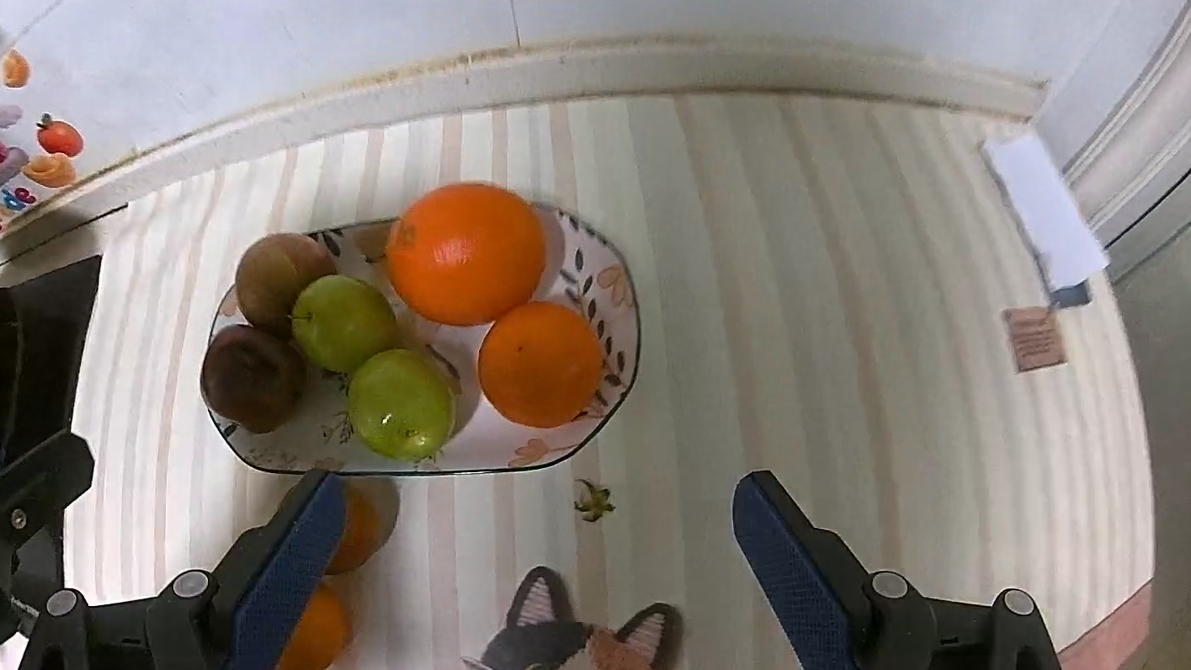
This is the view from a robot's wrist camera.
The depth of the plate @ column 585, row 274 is 30 cm.
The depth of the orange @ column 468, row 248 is 25 cm.
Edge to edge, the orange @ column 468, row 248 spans 8 cm.
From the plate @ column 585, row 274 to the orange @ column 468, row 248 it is 8 cm.
